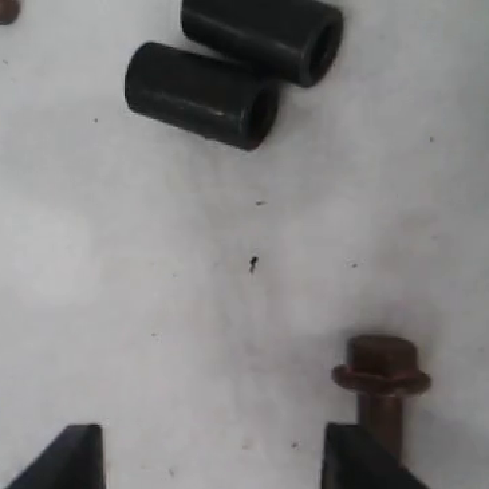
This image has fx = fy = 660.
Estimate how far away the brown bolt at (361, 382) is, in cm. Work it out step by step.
True size ~ 1.7 cm
Edge pixels: (332, 371), (402, 399)
Size in pixels = sqrt((402 - 332)**2 + (399 - 371)**2) = 75 px
Depth = focal length * true size / size in pixels = 660 * 1.7 / 75 = 15.0 cm
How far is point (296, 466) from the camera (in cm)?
16.9
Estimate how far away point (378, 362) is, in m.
0.15
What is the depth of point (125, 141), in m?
0.19
